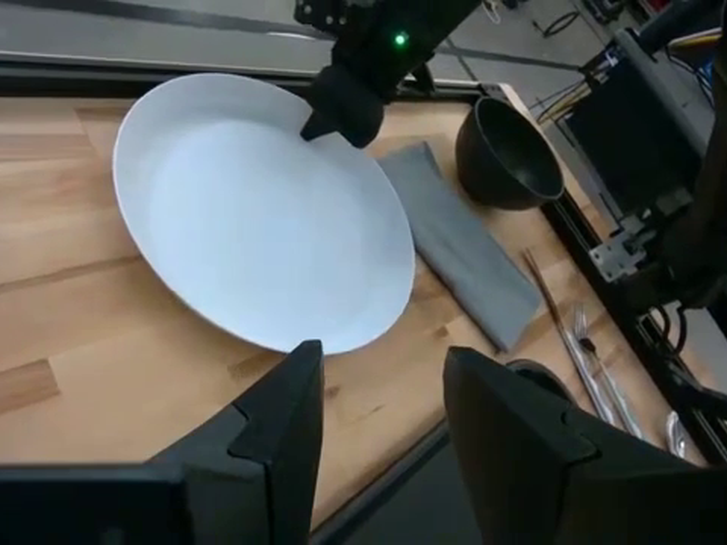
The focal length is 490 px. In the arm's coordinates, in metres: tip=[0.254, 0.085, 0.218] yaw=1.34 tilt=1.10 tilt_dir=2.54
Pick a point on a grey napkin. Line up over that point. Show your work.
Grey napkin: pixel (496, 294)
Where the gripper would land: (114, 516)
Error right in the picture ≈ 0.325 m
Error up in the picture ≈ 0.248 m
Picture right, in the arm's axes = (cos(yaw), sin(yaw)) = (cos(1.34), sin(1.34)) = (0.229, 0.973)
Picture up, in the arm's axes = (-sin(yaw), cos(yaw)) = (-0.973, 0.229)
Move = error right × picture right + error up × picture up = 0.325 × (0.229, 0.973) + 0.248 × (-0.973, 0.229) = (-0.167, 0.373) m
New position = tip + move = (0.254, 0.085) + (-0.167, 0.373) = (0.087, 0.458) m
Distance to move = √((-0.167)² + 0.373²) = 0.409 m
Already lined up (within 0.02 m)? 0.409 ≥ 0.02, so no
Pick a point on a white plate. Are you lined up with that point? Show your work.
White plate: pixel (264, 212)
Where the gripper would land: (114, 516)
Error right in the picture ≈ 0.056 m
Error up in the picture ≈ 0.238 m
Picture right, in the arm's axes = (cos(yaw), sin(yaw)) = (cos(1.34), sin(1.34)) = (0.229, 0.973)
Picture up, in the arm's axes = (-sin(yaw), cos(yaw)) = (-0.973, 0.229)
Move = error right × picture right + error up × picture up = 0.056 × (0.229, 0.973) + 0.238 × (-0.973, 0.229) = (-0.219, 0.109) m
New position = tip + move = (0.254, 0.085) + (-0.219, 0.109) = (0.035, 0.194) m
Distance to move = √((-0.219)² + 0.109²) = 0.245 m
Lined up (within 0.02 m)? 0.245 ≥ 0.02, so no
